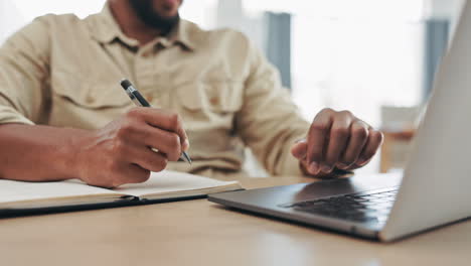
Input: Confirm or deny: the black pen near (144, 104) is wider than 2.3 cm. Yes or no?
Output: No
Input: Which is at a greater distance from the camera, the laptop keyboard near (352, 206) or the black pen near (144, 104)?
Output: The black pen
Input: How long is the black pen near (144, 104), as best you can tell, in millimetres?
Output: 140 mm
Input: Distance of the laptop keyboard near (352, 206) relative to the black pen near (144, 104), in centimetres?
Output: 32.8 cm
